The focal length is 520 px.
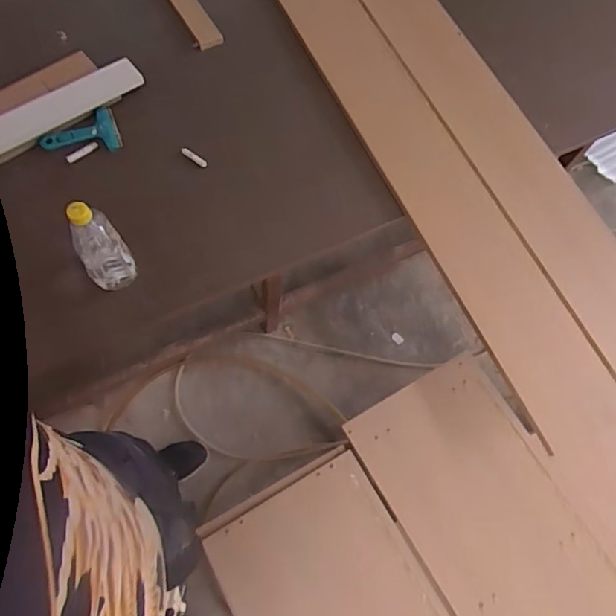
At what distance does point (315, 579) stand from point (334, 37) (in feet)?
4.26

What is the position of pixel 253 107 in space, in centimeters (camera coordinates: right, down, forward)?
(-10.9, -39.9, 103.5)

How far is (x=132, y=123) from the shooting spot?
1.00 metres

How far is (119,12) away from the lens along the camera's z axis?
118.3 cm

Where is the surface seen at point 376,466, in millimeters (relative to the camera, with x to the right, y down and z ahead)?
(143, 329, 1078)

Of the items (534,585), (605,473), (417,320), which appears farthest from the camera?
(417,320)

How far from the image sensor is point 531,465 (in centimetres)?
109.8

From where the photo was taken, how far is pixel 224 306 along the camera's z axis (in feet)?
4.66

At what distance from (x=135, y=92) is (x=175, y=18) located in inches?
9.11

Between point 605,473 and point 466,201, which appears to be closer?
point 605,473

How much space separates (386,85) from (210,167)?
56.6 centimetres

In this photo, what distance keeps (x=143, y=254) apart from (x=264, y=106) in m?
0.39

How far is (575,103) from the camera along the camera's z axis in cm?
114.0

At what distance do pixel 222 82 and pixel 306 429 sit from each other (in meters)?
0.88

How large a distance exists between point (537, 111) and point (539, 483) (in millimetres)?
806

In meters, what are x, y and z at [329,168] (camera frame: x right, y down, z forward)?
(0.042, -0.270, 1.007)

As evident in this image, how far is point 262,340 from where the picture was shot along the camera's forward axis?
152.0 centimetres

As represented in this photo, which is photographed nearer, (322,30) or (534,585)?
(534,585)

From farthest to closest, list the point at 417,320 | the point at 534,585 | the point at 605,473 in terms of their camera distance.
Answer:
the point at 417,320, the point at 605,473, the point at 534,585

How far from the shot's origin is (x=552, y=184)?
127.7 cm

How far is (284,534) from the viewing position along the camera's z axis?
1020mm

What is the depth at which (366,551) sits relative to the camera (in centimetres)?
100.4
